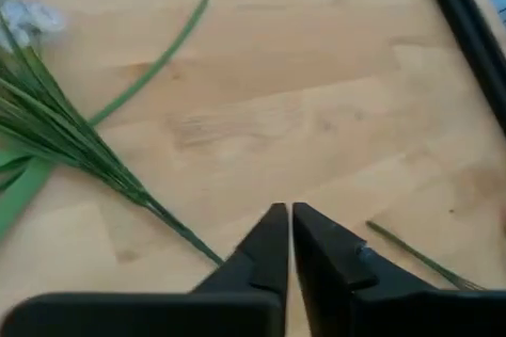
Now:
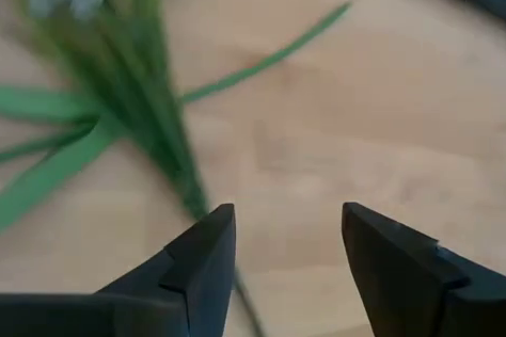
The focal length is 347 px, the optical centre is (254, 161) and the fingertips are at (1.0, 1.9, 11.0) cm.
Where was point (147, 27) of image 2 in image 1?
[38, 74]
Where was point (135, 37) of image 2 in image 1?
[33, 86]
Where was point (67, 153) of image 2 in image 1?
[15, 188]
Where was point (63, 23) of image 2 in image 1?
out of view
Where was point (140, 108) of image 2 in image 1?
[57, 136]
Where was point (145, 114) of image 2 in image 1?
[67, 141]
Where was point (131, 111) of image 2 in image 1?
[55, 142]
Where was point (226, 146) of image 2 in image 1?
[144, 143]
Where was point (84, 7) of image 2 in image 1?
out of view
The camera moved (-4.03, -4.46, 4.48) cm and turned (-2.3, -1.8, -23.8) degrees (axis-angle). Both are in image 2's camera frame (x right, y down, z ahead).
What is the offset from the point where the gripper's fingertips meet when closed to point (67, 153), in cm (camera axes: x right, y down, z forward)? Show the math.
In image 1: (15, 188)
Lens distortion: small
Corrected for the turn = (15, 188) rotated by (2.3, 1.8, 23.8) degrees = (42, 79)
Shift in y = 79 − 153 = -74 px
Pixels from centre = 79 − 161 = -82 px
Depth = (focal length × move down − pixels from centre × move ahead) / shift = (347 × (-4.46) − (-82) × 4.48) / (-74) = (-1547.62 − (-367.36)) / (-74) = -1180.26 / (-74) = 15.9 cm
Right of the camera = (x − centre x) × depth / focal length = (67 − 254) × 15.9 / 347 = -8.6 cm
Down from the camera = (y − centre y) × depth / focal length = (153 − 161) × 15.9 / 347 = -0.4 cm
From the fingertips = (right, down, depth) − fingertips = (-8.6, -0.4, 15.9) − (1.0, 1.9, 11.0) = (-9.6, -2.3, 4.9) cm
Would closing now pinch that exact spot? no
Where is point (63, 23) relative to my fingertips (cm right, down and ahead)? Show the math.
In image 1: out of view, so can't triangulate
Estimated depth ≈ 15.8 cm
Right of the camera ≈ -8.8 cm
Down from the camera ≈ -6.4 cm
From the fingertips = (right, down, depth) − fingertips = (-8.8, -6.4, 15.8) − (1.0, 1.9, 11.0) = (-9.8, -8.3, 4.8) cm
Would closing now pinch that exact spot? no
